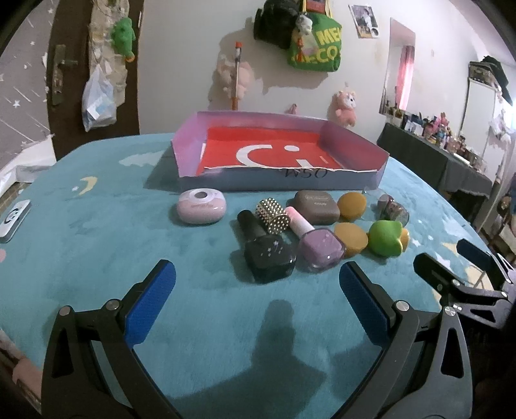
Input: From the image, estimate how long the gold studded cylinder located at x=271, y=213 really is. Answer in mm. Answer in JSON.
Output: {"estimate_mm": 38}
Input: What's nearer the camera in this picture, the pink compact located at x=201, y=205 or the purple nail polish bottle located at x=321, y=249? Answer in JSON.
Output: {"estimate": "purple nail polish bottle"}
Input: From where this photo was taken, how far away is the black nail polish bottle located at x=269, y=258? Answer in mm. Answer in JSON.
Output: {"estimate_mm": 145}
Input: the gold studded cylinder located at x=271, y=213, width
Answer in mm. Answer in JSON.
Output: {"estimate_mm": 24}
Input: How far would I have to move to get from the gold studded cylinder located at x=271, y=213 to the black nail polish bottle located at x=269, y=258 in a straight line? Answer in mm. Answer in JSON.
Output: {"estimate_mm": 54}
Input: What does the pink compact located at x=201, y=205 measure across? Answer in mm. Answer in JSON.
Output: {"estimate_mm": 50}
